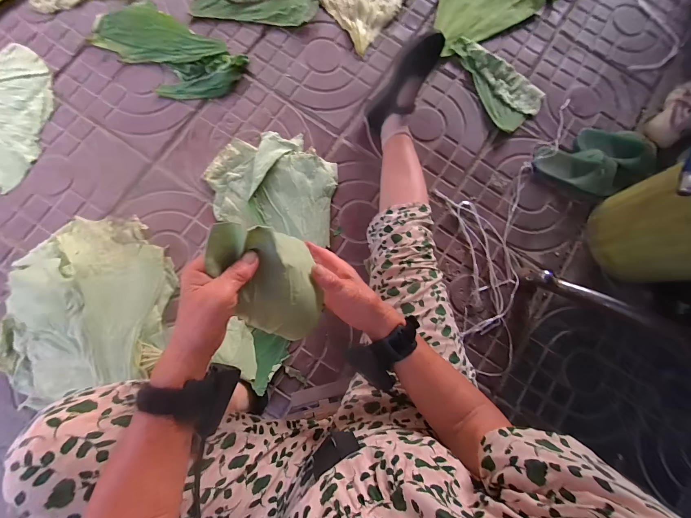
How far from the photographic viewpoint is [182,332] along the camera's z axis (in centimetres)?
28.3

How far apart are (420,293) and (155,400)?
1.272 feet

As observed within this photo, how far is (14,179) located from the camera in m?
0.678

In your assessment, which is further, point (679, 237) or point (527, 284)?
point (527, 284)

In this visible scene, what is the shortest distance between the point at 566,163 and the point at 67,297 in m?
1.091

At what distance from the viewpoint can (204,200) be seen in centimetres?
71.3

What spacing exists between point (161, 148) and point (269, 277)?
587mm

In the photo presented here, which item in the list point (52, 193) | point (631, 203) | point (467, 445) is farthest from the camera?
point (52, 193)

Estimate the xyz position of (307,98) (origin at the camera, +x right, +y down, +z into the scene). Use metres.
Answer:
(-0.094, -0.394, 0.776)

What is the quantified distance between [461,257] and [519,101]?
17.65 inches

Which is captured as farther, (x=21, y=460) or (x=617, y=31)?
(x=617, y=31)

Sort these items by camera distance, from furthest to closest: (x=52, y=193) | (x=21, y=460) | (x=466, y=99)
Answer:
(x=466, y=99)
(x=52, y=193)
(x=21, y=460)

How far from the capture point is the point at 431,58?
63.3 cm

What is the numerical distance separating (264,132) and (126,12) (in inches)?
16.07

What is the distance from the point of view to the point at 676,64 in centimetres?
84.2

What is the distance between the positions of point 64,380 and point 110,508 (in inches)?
17.76

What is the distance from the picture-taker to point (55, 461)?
26.7 cm

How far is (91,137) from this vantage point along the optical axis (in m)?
0.708

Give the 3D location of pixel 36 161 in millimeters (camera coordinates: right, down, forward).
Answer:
(-673, -214, 688)

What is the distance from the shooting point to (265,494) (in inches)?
14.71

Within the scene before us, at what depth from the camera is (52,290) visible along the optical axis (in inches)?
22.91

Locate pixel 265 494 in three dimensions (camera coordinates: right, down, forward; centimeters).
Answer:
(-9.5, 27.9, 37.4)
